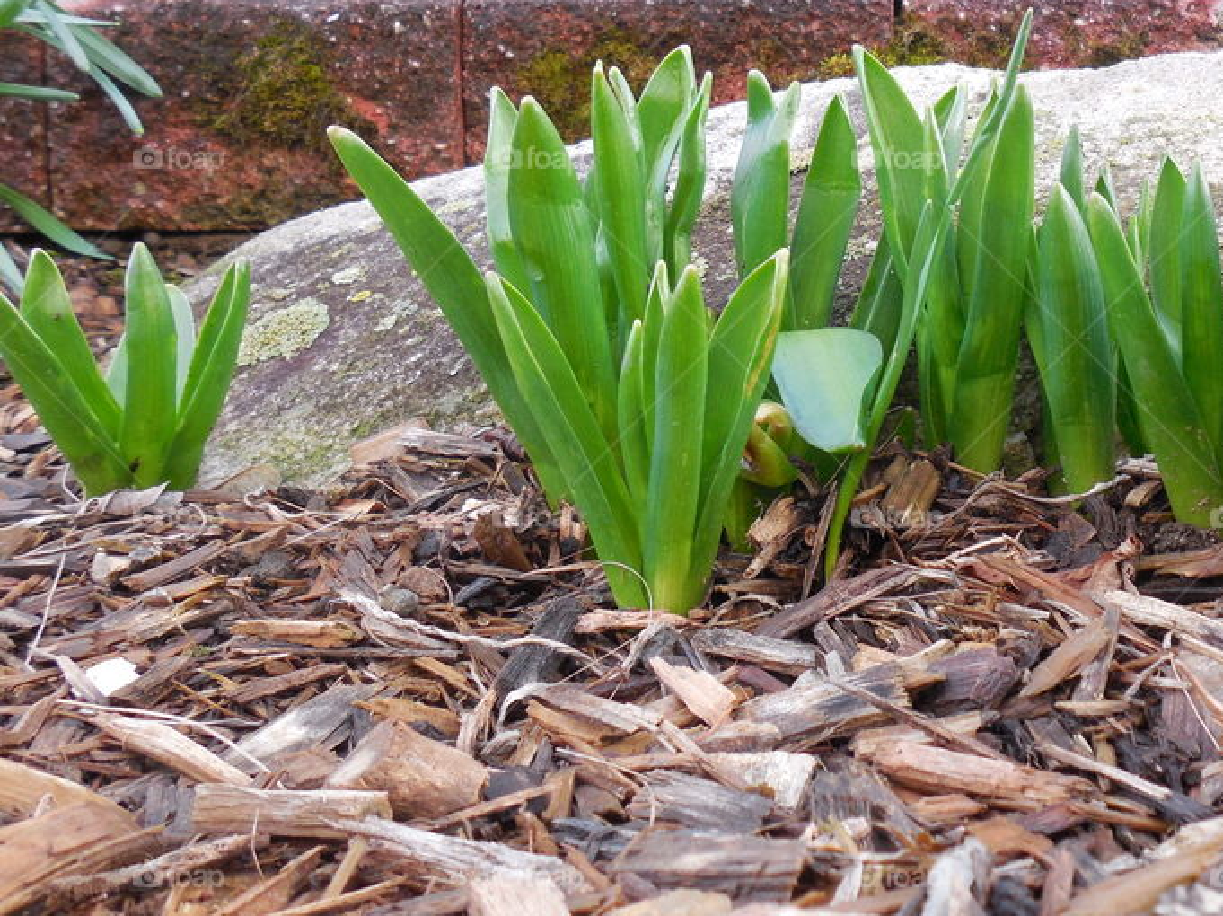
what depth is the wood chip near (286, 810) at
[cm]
61.3 cm
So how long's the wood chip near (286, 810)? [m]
0.067 m
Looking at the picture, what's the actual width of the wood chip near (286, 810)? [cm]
1.5 cm
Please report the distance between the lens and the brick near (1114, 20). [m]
1.291 m
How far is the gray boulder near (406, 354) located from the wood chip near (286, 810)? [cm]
35.4 cm
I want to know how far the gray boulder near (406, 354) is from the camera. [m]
0.935 m
